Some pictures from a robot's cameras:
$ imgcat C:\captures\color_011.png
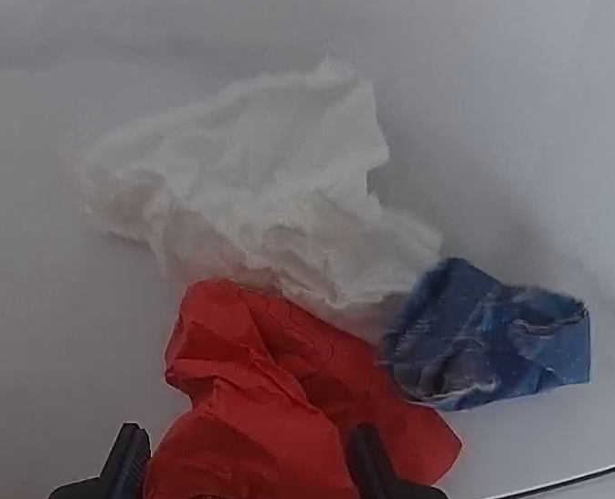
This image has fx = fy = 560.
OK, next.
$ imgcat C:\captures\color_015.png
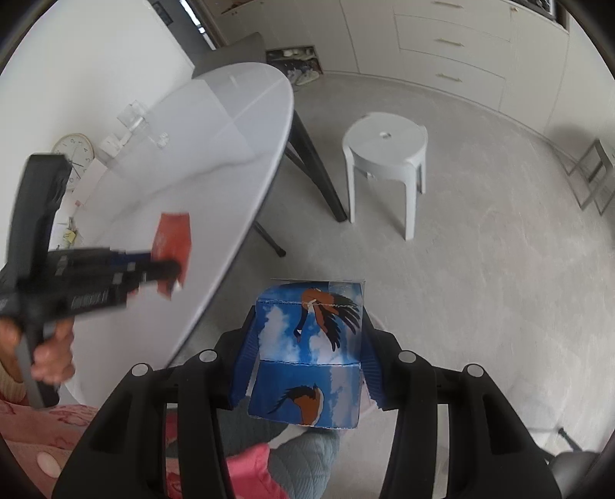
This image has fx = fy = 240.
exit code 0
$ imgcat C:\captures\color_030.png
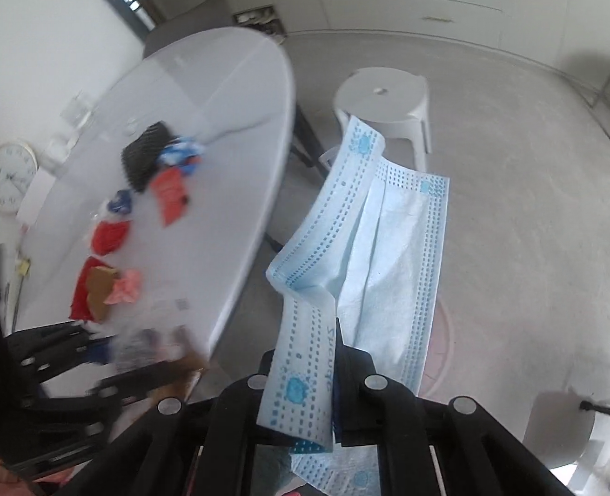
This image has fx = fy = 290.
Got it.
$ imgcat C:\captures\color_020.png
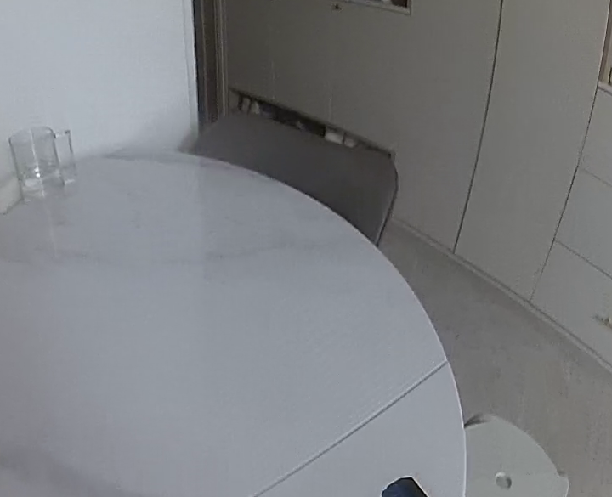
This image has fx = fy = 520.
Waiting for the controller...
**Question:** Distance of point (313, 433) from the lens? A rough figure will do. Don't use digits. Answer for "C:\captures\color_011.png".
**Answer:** twelve centimetres

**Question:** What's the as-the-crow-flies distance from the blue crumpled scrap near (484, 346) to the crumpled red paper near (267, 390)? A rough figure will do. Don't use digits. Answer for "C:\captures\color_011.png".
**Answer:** five centimetres

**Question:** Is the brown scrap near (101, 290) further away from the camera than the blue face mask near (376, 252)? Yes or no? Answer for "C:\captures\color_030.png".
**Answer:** yes

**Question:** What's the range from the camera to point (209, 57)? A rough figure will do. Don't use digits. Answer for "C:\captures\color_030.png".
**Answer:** fifty-five centimetres

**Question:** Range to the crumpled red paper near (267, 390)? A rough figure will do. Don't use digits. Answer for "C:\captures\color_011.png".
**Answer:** twelve centimetres

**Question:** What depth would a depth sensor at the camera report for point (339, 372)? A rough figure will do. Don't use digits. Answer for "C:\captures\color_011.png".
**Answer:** fourteen centimetres

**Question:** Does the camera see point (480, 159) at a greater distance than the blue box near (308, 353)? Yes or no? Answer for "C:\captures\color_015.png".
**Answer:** yes

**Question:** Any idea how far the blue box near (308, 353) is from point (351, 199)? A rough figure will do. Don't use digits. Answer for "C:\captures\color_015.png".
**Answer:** ninety centimetres

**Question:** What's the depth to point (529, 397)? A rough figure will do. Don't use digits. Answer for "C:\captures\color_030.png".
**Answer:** sixty-six centimetres

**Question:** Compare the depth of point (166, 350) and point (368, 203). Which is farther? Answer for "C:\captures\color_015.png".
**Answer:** point (368, 203)

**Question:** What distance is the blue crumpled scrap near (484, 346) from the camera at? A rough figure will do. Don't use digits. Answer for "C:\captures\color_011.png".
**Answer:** twelve centimetres

